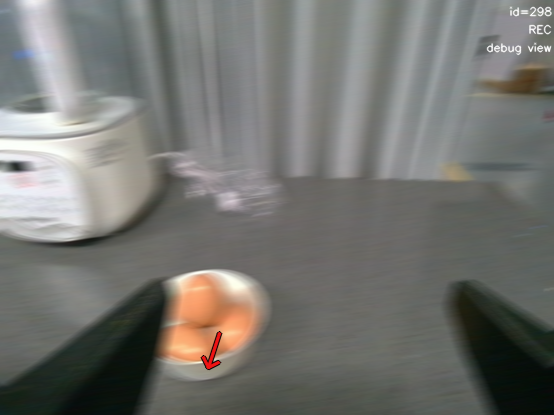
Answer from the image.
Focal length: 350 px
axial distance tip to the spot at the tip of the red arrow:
11.5 cm
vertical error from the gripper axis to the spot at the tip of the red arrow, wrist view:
Down 19.9 cm
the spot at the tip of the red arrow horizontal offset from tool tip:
Left 6.9 cm
